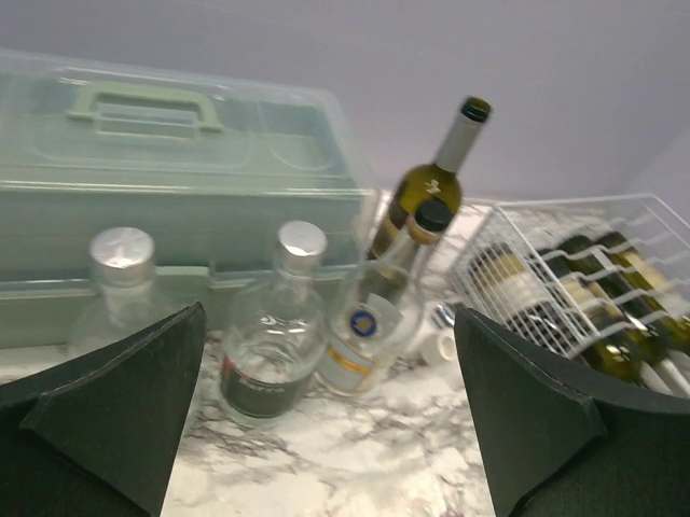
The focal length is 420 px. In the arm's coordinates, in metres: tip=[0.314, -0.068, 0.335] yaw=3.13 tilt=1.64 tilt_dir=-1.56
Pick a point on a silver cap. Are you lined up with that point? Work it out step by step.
Silver cap: at (123, 261)
Going straight down, the gripper lands at: (275, 442)
Error right in the picture ≈ -0.101 m
Error up in the picture ≈ 0.077 m
Picture right, in the arm's axes = (cos(yaw), sin(yaw)) = (cos(3.13), sin(3.13)) = (-1.000, 0.012)
Picture up, in the arm's axes = (-sin(yaw), cos(yaw)) = (-0.012, -1.000)
Move = error right · picture right + error up · picture up = -0.101 · (-1.000, 0.012) + 0.077 · (-0.012, -1.000) = (0.100, -0.078) m
Target = tip + move = (0.314, -0.068) + (0.100, -0.078) = (0.414, -0.146) m
Length of the move = √(0.100² + (-0.078)²) = 0.127 m
Lined up (within 0.02 m)? 0.127 ≥ 0.02, so no
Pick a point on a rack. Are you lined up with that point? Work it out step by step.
Rack: at (509, 223)
Going straight down, the gripper lands at: (275, 442)
Error right in the picture ≈ 0.265 m
Error up in the picture ≈ 0.314 m
Picture right, in the arm's axes = (cos(yaw), sin(yaw)) = (cos(3.13), sin(3.13)) = (-1.000, 0.012)
Picture up, in the arm's axes = (-sin(yaw), cos(yaw)) = (-0.012, -1.000)
Move = error right · picture right + error up · picture up = 0.265 · (-1.000, 0.012) + 0.314 · (-0.012, -1.000) = (-0.269, -0.311) m
Target = tip + move = (0.314, -0.068) + (-0.269, -0.311) = (0.045, -0.379) m
Length of the move = √((-0.269)² + (-0.311)²) = 0.411 m
Lined up (within 0.02 m)? 0.411 ≥ 0.02, so no
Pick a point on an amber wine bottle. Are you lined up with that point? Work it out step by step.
Amber wine bottle: at (429, 180)
Going straight down, the gripper lands at: (275, 442)
Error right in the picture ≈ 0.126 m
Error up in the picture ≈ 0.275 m
Picture right, in the arm's axes = (cos(yaw), sin(yaw)) = (cos(3.13), sin(3.13)) = (-1.000, 0.012)
Picture up, in the arm's axes = (-sin(yaw), cos(yaw)) = (-0.012, -1.000)
Move = error right · picture right + error up · picture up = 0.126 · (-1.000, 0.012) + 0.275 · (-0.012, -1.000) = (-0.129, -0.273) m
Target = tip + move = (0.314, -0.068) + (-0.129, -0.273) = (0.185, -0.341) m
Length of the move = √((-0.129)² + (-0.273)²) = 0.302 m
Lined up (within 0.02 m)? 0.302 ≥ 0.02, so no
